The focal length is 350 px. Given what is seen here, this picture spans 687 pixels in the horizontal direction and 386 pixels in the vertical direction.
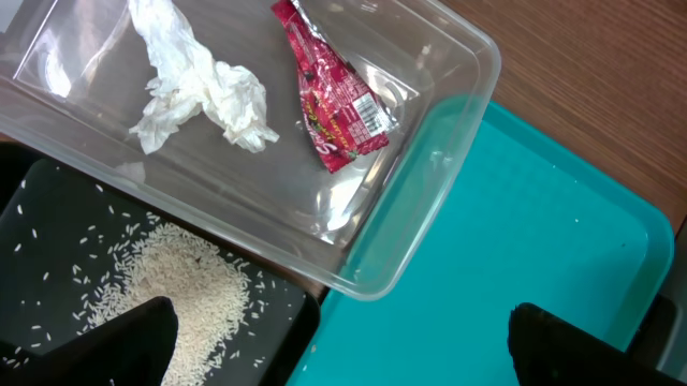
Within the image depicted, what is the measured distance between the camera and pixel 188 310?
11.80 inches

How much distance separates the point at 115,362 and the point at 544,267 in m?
0.379

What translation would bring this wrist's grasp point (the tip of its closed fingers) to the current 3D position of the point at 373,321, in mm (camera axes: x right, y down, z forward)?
(28, 86, 232)

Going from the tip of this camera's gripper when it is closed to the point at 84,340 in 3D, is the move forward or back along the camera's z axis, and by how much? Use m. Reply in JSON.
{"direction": "back", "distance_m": 0.028}

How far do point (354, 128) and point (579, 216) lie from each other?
0.834ft

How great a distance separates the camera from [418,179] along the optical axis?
10.76 inches

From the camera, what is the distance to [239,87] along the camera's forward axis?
25.0 cm

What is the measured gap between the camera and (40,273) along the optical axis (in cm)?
28.2

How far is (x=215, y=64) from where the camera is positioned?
0.241 meters

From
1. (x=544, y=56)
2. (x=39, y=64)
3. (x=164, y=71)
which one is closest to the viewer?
(x=164, y=71)

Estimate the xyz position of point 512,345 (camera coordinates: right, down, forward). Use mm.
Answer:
(46, 42, 95)

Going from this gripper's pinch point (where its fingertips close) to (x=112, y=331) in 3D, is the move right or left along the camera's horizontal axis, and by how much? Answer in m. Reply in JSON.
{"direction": "left", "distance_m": 0.047}

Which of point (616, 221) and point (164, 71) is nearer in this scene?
point (164, 71)

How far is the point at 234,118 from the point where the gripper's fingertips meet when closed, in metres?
0.196

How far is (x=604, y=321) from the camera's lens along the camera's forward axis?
1.198 feet

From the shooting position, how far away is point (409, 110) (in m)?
0.319

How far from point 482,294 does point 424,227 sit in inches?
6.80

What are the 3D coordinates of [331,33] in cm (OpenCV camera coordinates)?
(-1.2, -14.0, 30.3)

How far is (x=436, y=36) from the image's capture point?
0.237 m

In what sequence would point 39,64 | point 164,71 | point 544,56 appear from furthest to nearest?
1. point 544,56
2. point 39,64
3. point 164,71

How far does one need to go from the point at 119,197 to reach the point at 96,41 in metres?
0.127

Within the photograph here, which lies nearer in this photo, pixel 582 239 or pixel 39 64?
pixel 39 64

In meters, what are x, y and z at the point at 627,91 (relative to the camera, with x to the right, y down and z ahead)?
(0.294, -0.107, 0.358)

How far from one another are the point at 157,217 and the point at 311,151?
0.465 feet

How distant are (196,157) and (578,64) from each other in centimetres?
37.8

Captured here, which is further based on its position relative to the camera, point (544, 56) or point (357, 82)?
point (544, 56)

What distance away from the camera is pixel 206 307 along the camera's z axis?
0.302m
